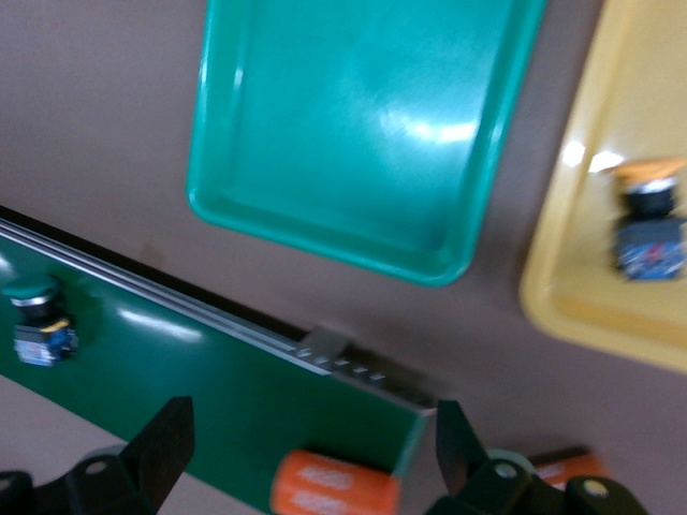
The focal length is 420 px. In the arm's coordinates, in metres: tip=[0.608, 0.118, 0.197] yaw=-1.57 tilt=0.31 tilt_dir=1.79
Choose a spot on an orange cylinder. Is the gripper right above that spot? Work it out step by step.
Orange cylinder: at (313, 483)
Where the gripper would land: (401, 287)
Gap right in the image ≈ -0.050 m
Gap up in the image ≈ -0.133 m
Image right, in the arm's axes = (cos(yaw), sin(yaw)) = (cos(-1.57), sin(-1.57)) = (0.001, -1.000)
Image up, in the arm's axes = (-sin(yaw), cos(yaw)) = (1.000, 0.001)
Move = gap right * image right + gap up * image up = -0.050 * (0.001, -1.000) + (-0.133) * (1.000, 0.001) = (-0.133, 0.050) m
Goal = tip + move = (0.608, 0.118) + (-0.133, 0.050) = (0.475, 0.168) m
Length of the move = sqrt((-0.133)^2 + 0.050^2) = 0.142 m
Lined up (within 0.02 m)? 0.142 >= 0.02, so no
